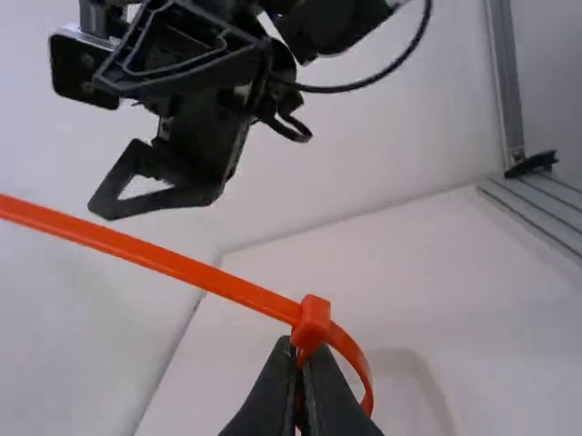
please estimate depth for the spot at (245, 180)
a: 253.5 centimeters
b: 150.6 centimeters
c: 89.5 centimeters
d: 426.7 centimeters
c
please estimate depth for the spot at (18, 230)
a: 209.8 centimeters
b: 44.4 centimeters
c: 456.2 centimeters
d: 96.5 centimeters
b
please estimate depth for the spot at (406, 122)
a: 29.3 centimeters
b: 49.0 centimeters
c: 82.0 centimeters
c
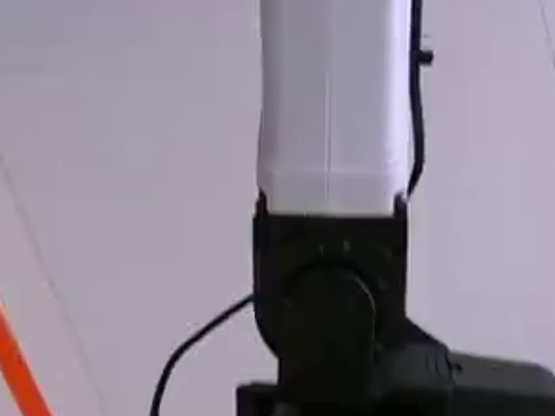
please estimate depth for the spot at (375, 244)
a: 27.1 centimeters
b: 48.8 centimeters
a
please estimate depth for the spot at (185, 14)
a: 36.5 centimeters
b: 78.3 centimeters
b
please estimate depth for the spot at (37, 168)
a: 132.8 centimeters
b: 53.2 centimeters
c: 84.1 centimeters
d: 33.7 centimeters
c
